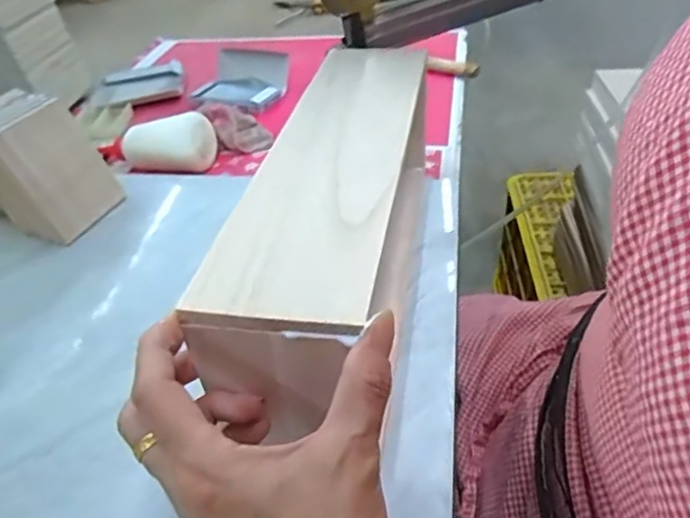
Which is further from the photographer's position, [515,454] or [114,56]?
[114,56]

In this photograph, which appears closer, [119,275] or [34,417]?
[34,417]

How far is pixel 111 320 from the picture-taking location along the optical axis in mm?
431

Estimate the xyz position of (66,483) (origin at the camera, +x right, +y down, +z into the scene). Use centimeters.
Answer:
(-16.4, 13.2, 32.8)

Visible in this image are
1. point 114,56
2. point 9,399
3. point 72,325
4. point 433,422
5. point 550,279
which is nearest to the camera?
point 433,422

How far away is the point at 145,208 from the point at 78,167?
71 mm

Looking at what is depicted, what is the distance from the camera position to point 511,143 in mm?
2133

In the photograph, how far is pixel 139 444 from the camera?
244 millimetres

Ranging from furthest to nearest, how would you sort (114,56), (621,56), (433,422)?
(621,56) → (114,56) → (433,422)

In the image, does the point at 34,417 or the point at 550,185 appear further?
the point at 550,185

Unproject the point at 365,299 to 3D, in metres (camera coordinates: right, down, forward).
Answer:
(0.009, 0.018, 0.247)

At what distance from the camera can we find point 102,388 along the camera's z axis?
0.38 meters

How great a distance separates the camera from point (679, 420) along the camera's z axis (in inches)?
5.95

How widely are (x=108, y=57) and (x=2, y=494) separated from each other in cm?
101.5

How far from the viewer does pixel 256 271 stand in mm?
269

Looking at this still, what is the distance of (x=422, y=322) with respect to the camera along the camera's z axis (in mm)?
407

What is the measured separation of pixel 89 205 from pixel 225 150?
0.18 m

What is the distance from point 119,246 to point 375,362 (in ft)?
1.16

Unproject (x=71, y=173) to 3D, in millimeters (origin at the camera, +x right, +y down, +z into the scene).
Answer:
(-259, -81, 530)

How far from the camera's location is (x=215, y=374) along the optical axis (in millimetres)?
276

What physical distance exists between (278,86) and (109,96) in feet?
0.94

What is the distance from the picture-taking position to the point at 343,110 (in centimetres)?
41.5

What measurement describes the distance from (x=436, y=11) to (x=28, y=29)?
560 millimetres
